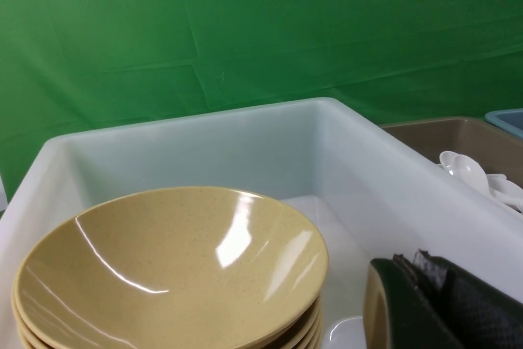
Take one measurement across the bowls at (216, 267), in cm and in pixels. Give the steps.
Actual span ≈ 21.7 cm
Edges: (18, 267), (328, 267)
Span in pixels = 328 − 18 = 310 px
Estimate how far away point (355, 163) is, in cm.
54.0
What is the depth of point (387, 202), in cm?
47.4
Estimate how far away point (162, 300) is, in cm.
38.9
